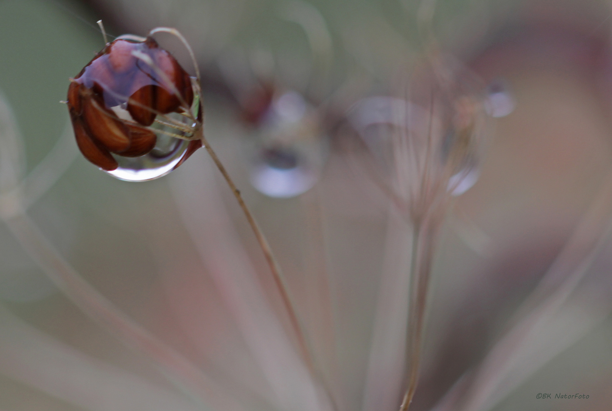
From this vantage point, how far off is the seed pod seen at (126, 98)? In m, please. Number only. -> 0.028
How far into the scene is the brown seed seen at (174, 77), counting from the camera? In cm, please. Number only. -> 2.8
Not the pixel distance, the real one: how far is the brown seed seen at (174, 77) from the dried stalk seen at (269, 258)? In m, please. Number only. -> 0.008
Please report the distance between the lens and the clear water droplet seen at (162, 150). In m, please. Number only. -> 0.030
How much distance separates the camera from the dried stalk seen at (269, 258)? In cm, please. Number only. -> 3.1
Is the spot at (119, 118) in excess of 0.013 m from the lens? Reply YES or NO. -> YES
